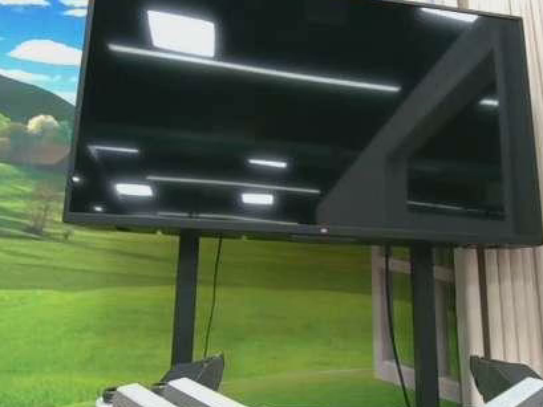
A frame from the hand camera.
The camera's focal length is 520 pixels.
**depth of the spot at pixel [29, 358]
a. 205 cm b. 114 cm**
b

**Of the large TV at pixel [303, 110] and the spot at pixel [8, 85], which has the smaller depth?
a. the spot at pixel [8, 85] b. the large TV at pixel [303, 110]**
b

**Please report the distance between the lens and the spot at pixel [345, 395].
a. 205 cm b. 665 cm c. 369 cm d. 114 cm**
d

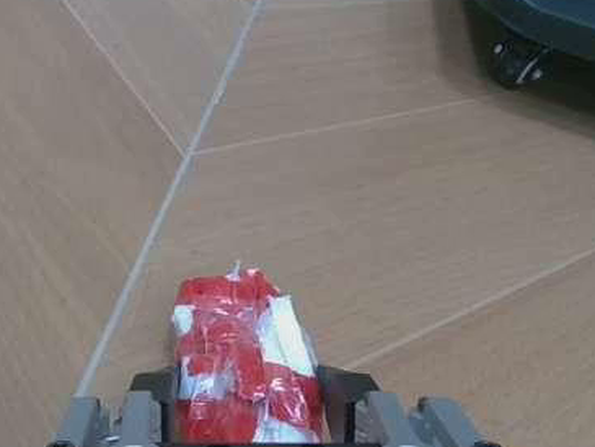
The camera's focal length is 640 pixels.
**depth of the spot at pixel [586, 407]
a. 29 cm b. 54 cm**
a

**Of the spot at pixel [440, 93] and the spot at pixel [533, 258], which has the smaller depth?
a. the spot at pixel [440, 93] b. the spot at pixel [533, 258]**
b

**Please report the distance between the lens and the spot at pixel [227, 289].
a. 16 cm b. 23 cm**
b

